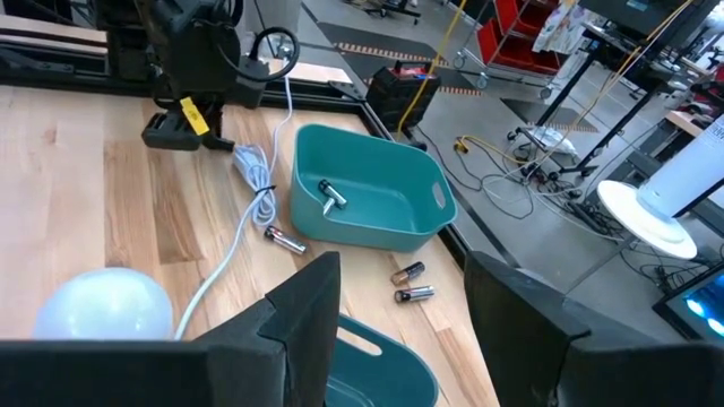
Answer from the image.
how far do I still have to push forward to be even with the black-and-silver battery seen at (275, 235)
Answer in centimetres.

28.4 centimetres

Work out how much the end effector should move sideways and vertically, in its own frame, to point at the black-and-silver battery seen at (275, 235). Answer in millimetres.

116 millimetres left, 125 millimetres down

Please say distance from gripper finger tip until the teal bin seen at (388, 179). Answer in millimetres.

446 millimetres

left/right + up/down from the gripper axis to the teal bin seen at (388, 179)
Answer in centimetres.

2.1 centimetres right, 10.2 centimetres down

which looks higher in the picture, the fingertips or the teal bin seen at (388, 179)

the teal bin seen at (388, 179)

